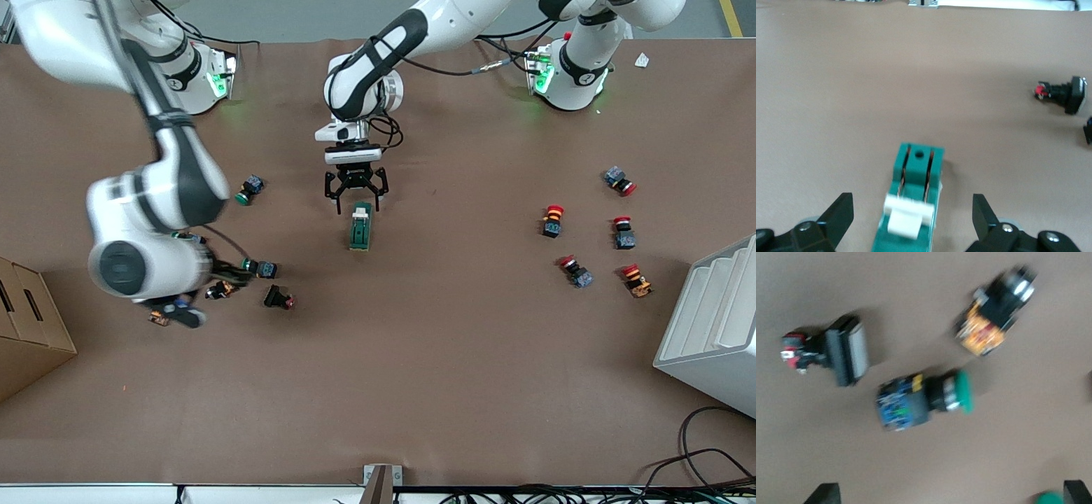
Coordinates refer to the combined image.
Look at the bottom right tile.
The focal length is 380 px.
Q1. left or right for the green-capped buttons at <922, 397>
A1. Left

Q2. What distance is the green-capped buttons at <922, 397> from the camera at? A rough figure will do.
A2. ~317 millimeters

